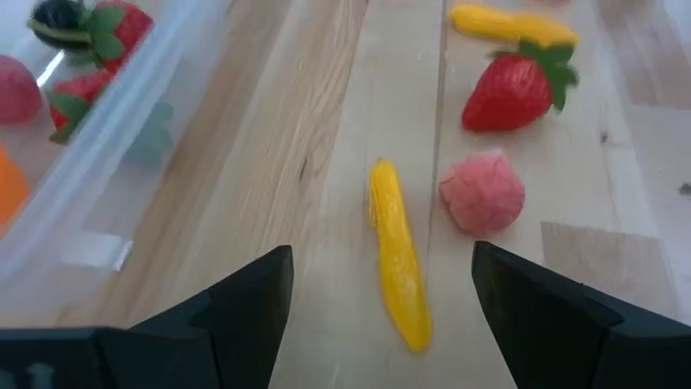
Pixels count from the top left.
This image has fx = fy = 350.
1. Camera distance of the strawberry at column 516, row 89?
~0.139 meters
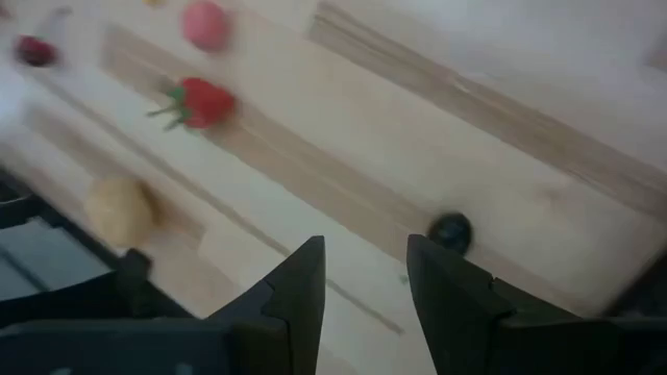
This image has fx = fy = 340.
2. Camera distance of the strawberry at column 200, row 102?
~0.207 meters
